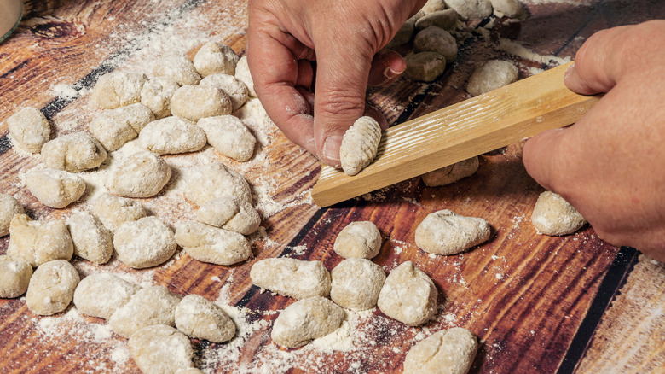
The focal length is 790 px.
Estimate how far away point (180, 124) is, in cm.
37.5
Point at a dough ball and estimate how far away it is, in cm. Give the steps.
Location: (292, 277)
Edge pixels: (250, 271), (329, 283)
Apparent size = sqrt((329 - 250)^2 + (283 - 271)^2) = 80 px
True size ≈ 3.3 cm
Depth = focal length * true size / apparent size = 790 * 3.3 / 80 = 32.6 cm
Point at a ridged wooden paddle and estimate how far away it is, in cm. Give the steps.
Location: (460, 132)
Edge pixels: (312, 191), (598, 96)
Apparent size = sqrt((598 - 312)^2 + (191 - 96)^2) = 301 px
True size ≈ 12.2 cm
Depth = focal length * true size / apparent size = 790 * 12.2 / 301 = 32.0 cm
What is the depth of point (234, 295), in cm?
33.2
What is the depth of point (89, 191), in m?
0.365
